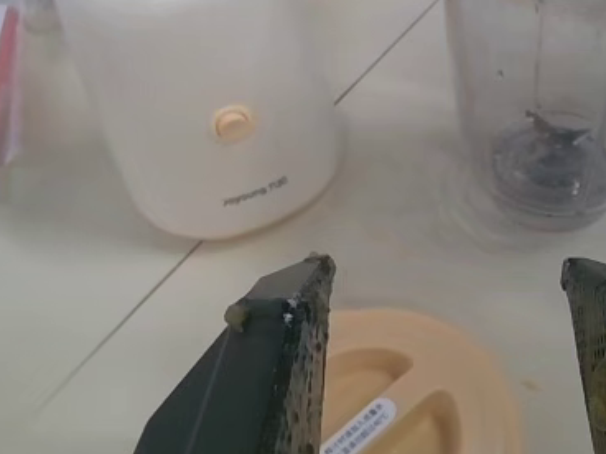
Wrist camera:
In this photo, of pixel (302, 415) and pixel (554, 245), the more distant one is pixel (554, 245).
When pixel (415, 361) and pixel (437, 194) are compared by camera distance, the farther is pixel (437, 194).
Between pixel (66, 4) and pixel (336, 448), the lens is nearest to pixel (336, 448).
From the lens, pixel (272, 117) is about 13.3 in away.
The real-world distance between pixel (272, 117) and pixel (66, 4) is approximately 4.3 in.
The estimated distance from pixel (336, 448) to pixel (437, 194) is 6.9 in.
